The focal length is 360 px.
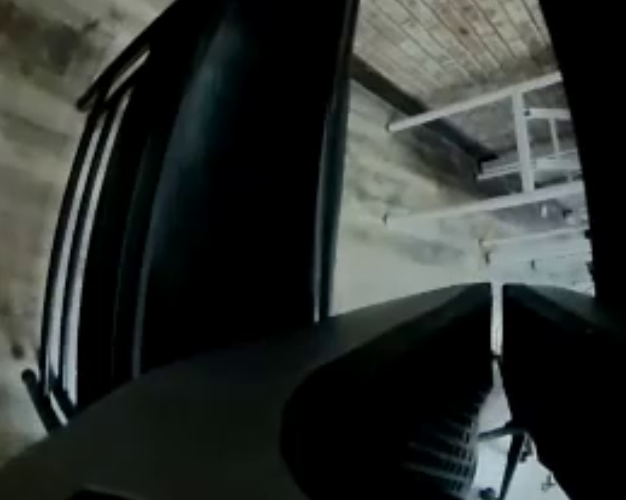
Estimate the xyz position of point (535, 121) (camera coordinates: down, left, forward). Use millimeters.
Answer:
(-374, -673, 949)

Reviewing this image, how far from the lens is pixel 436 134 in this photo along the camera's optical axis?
1.44m

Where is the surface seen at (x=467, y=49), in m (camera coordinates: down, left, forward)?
(-0.568, -0.411, 0.882)

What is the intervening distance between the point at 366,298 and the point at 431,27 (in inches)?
31.25

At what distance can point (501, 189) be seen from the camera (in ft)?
6.04

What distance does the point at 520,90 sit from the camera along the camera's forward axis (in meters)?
0.85

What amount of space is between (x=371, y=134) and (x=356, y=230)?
1.080ft

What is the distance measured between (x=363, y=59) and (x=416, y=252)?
2.239 ft

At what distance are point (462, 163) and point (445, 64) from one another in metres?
0.70

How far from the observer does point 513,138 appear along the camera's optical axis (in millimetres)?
1449

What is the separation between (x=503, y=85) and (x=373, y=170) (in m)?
0.54

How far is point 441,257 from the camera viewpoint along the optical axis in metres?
1.38

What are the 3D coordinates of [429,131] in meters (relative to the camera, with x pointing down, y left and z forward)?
(-0.470, -0.448, 1.405)

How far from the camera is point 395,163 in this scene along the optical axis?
125.4 cm

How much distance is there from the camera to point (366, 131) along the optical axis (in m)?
1.17

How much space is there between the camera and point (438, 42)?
878 millimetres

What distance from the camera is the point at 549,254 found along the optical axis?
182.8cm
